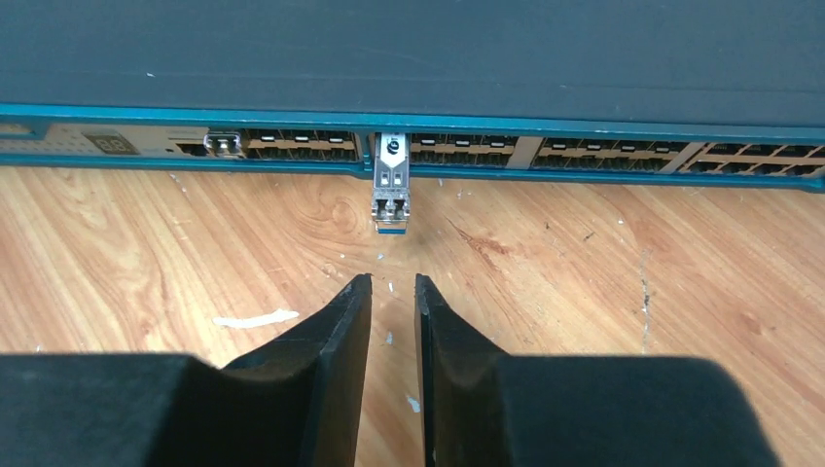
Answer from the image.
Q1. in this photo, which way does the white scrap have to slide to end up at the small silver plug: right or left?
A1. right

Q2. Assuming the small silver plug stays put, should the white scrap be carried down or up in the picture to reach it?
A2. up

